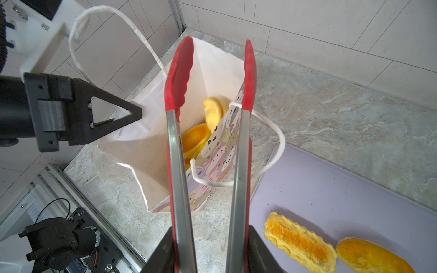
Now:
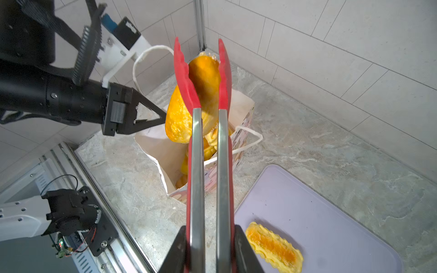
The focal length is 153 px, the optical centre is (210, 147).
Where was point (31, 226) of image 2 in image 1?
[12, 272]
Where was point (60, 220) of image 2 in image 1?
[47, 256]
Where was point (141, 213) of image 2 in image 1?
[143, 226]
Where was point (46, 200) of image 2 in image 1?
[25, 238]
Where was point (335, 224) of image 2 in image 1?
[366, 198]
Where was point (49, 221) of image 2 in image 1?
[32, 262]
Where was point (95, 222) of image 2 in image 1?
[95, 246]
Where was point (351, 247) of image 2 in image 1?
[390, 223]
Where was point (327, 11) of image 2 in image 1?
out of view
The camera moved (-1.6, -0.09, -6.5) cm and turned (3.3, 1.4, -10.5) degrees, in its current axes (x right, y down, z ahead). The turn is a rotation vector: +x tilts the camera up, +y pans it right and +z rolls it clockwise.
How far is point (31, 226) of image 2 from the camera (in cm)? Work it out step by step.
Match in image 1: (12, 272)
Lens distortion: small, but non-square pixels can throw off triangulation
Estimated depth ~ 29.8 cm
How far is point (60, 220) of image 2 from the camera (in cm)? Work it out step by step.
Match in image 1: (47, 256)
Lens distortion: small, but non-square pixels can throw off triangulation
Estimated depth ~ 33.4 cm
